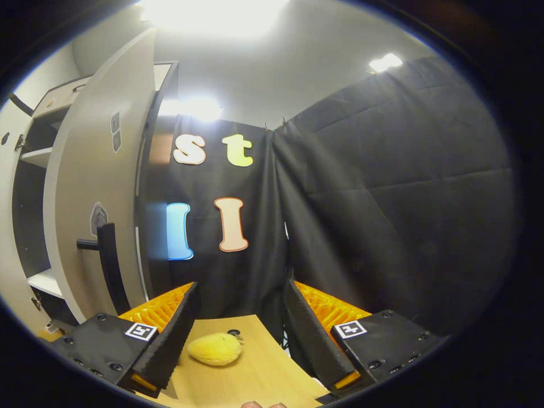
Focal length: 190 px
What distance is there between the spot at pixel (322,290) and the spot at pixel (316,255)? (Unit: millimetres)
about 187mm
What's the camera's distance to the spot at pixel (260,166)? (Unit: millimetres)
about 1145mm
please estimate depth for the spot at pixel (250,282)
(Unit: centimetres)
about 89.0cm
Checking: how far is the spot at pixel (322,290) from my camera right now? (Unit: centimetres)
about 71.1cm
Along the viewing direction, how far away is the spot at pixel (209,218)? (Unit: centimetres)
about 83.4cm
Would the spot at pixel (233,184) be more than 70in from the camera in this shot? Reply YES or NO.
NO
